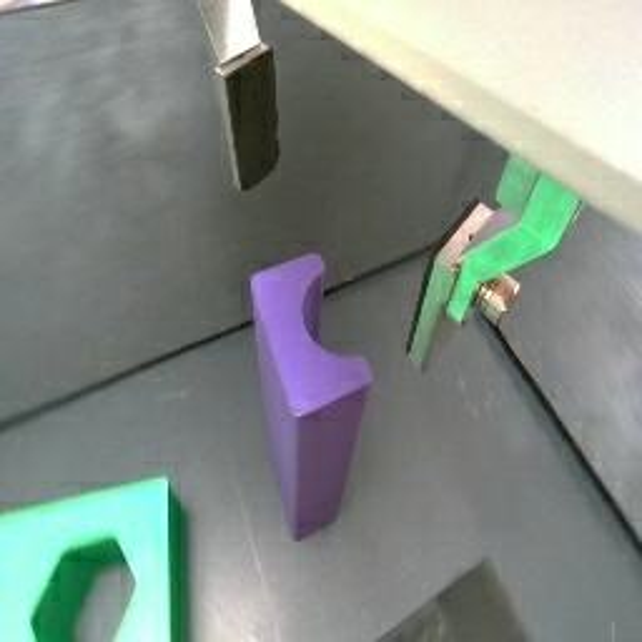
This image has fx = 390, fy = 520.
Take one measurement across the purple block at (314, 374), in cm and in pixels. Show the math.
True size ≈ 14.7 cm
Opposite edges: (302, 258), (331, 519)
Apparent size = √((331 − 302)² + (519 − 258)²) = 263 px
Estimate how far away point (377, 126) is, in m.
0.358
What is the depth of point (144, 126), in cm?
29.8
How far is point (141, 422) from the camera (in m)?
0.307
